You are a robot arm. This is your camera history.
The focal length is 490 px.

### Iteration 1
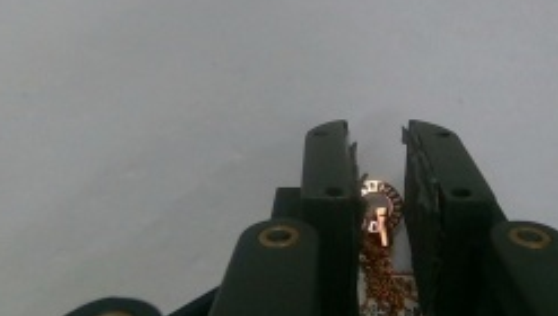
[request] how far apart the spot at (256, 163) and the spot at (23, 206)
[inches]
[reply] Just about 2.1 in.
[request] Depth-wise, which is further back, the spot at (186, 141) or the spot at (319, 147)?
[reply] Farther: the spot at (186, 141)
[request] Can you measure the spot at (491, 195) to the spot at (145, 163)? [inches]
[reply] About 3.2 in apart.

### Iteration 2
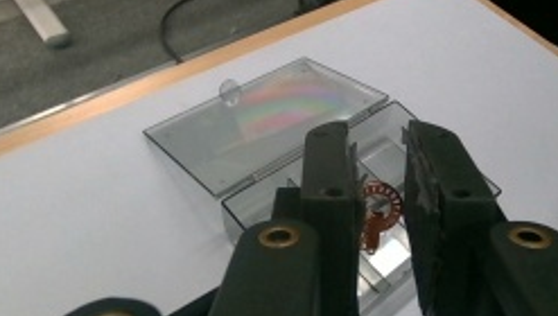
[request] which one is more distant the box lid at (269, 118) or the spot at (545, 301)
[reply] The box lid at (269, 118).
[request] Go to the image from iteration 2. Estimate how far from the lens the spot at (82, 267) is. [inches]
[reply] 14.5 in or so.

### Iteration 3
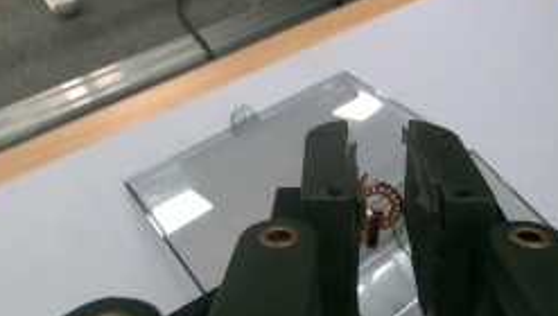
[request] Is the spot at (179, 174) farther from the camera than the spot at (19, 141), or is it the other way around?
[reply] The spot at (19, 141) is farther.

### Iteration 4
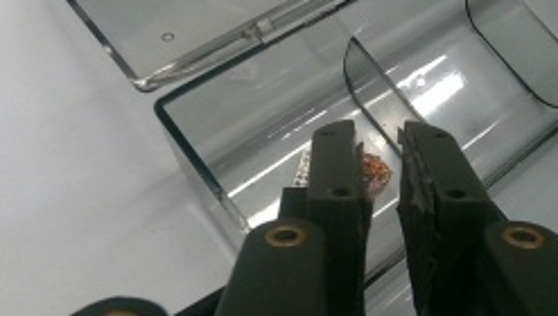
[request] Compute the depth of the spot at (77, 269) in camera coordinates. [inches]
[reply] Depth: 5.7 in.
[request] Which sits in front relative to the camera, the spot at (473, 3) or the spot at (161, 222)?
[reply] I'd say the spot at (161, 222).
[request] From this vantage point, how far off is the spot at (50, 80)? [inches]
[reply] The depth is 6.6 in.
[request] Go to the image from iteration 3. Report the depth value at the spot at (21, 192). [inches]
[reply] The camera is 13.0 in from the spot at (21, 192).
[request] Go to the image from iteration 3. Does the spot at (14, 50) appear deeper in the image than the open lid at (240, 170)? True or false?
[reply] true
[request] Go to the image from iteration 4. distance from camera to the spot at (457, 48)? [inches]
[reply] Close to 6.9 in.
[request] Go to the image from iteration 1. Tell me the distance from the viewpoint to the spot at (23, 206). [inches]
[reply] I'd estimate 4.7 in.
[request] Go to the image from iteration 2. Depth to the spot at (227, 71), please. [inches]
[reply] Around 20.0 in.
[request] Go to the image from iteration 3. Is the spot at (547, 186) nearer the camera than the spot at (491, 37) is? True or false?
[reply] true
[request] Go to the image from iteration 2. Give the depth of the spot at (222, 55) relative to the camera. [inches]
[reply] It's 21.5 in away.
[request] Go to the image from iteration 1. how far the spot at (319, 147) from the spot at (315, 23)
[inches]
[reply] Around 2.0 in, point to point.
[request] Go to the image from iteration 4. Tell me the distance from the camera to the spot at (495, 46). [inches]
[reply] Roughly 6.9 in from the viewpoint.
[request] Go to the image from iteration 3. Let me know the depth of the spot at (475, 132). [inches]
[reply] That's 14.4 in.
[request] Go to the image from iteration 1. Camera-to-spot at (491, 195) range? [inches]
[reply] 3.0 in, roughly.
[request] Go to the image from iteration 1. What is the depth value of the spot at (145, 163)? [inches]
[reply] About 4.8 in from the camera.
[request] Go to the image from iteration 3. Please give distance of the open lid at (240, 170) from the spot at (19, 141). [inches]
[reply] They're about 36.8 in apart.
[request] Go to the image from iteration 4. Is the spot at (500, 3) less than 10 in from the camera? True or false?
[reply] true
